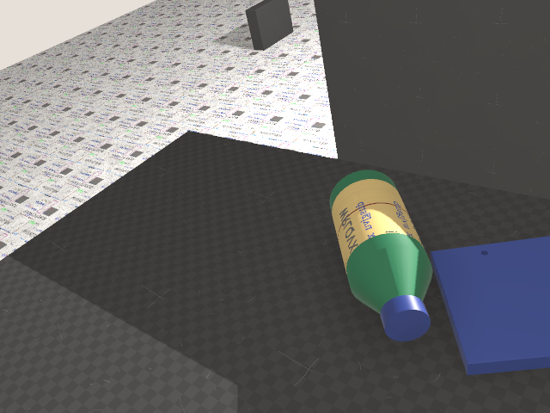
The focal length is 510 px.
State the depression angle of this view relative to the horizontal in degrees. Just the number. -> 34
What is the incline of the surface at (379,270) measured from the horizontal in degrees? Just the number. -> 38
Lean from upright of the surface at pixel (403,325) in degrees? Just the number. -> 0
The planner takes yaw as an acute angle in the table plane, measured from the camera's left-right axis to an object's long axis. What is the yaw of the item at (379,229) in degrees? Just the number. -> 87
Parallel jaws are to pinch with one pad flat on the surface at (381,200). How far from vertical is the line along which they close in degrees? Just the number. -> 16
